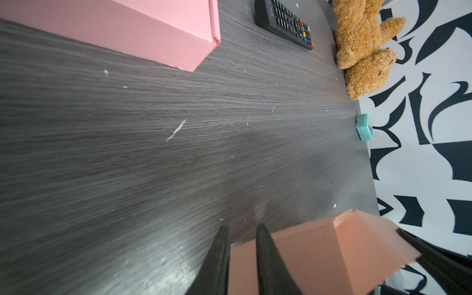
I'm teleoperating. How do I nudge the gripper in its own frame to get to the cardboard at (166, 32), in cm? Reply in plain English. Measured from the fingertips in the gripper's frame, the cardboard at (166, 32) lies 4.7 cm left, 9.8 cm up and 6.3 cm forward.
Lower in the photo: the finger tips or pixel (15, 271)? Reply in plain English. Pixel (15, 271) is lower in the photo.
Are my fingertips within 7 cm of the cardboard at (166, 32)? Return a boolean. false
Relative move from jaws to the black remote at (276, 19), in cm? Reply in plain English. About 5.0 cm right, 12.6 cm up and 21.0 cm forward.
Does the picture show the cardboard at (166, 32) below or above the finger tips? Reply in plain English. In the picture, the cardboard at (166, 32) is above the finger tips.
